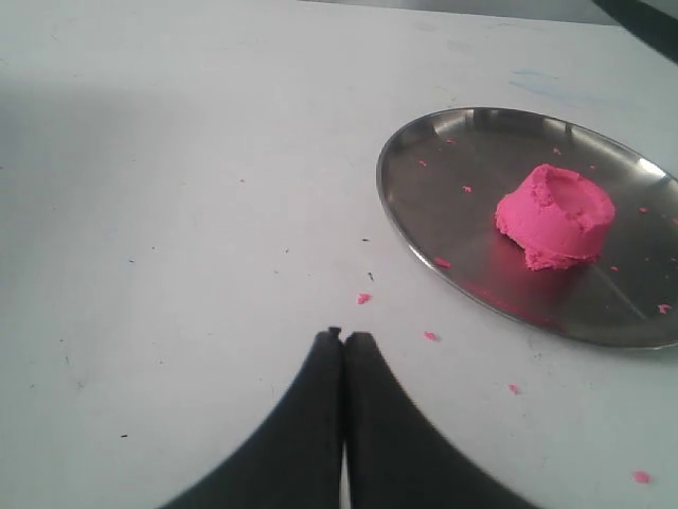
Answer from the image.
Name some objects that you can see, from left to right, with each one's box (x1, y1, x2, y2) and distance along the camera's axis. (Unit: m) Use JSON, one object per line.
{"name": "dark metal plate", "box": [377, 108, 678, 348], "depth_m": 0.413}
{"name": "pink kinetic sand", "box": [496, 164, 614, 270], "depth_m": 0.334}
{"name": "pink kinetic sand", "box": [631, 471, 652, 484], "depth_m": 0.247}

